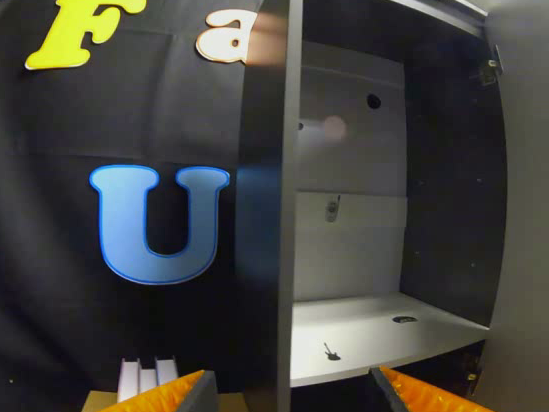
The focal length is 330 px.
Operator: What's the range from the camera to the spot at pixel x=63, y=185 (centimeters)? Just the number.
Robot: 62.6
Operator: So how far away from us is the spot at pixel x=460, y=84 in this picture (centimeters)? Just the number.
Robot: 50.7
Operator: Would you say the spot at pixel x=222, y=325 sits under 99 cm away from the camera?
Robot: Yes.
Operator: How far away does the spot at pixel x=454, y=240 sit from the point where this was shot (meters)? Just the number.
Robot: 0.532
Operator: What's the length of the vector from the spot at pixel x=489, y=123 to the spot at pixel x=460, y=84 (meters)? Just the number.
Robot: 0.127
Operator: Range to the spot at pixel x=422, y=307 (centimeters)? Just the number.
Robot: 56.4
